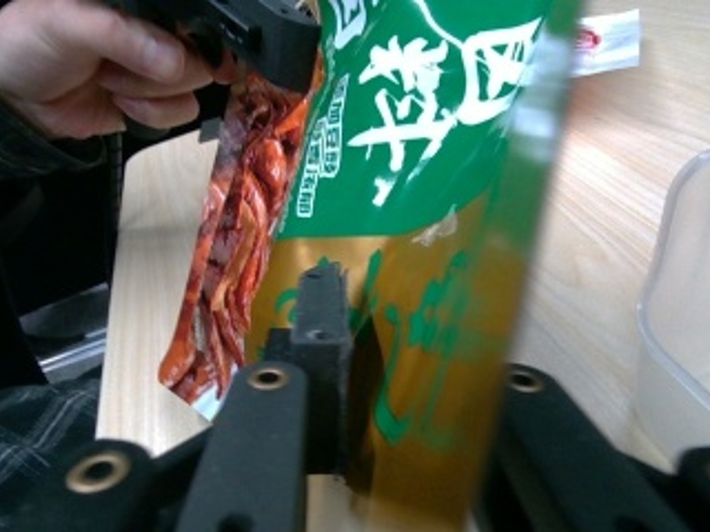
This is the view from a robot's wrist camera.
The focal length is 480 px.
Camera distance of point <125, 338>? approximately 26.2cm
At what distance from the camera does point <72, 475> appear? approximately 5.9cm
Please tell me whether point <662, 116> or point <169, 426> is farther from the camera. point <662, 116>
